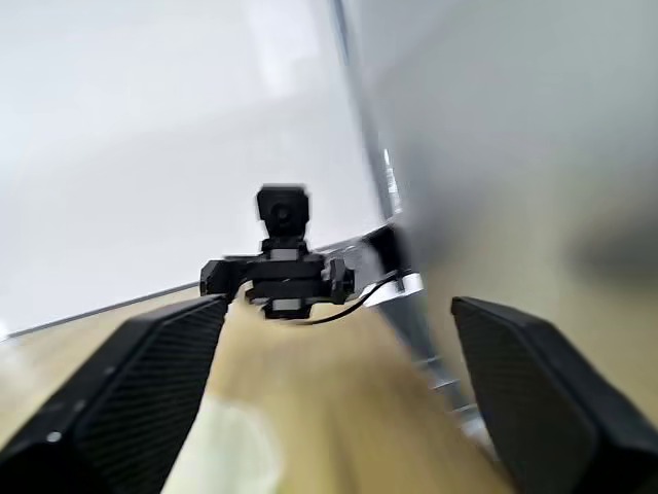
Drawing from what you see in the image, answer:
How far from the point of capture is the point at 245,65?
738mm

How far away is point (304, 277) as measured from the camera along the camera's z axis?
24.1 cm

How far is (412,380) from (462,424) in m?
0.057

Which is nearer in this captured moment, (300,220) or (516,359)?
(516,359)

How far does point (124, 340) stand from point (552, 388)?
80 mm

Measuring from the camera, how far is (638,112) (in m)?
0.120

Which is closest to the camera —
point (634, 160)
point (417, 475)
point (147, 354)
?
point (147, 354)

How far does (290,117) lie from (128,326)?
81.5 cm

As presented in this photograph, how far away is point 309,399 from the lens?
27.1cm

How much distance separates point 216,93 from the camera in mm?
734

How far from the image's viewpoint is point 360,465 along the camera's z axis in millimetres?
202

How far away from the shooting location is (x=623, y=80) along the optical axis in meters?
0.122

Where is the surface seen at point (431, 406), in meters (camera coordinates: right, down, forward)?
(0.073, 0.104, 0.235)

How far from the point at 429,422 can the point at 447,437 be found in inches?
0.65

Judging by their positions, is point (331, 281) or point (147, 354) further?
point (331, 281)

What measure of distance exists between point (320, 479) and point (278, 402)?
3.48 inches

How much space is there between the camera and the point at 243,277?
0.796 ft

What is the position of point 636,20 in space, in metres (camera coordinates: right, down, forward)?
(0.116, -0.095, 0.113)

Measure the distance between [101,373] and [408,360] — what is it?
0.273 meters

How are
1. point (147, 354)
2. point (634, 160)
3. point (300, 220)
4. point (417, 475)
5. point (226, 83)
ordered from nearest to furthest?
point (147, 354), point (634, 160), point (417, 475), point (300, 220), point (226, 83)

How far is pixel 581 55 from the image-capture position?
13.6 centimetres

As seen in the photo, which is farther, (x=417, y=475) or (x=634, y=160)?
(x=417, y=475)

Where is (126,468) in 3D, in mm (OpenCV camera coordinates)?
(-35, 34, 52)
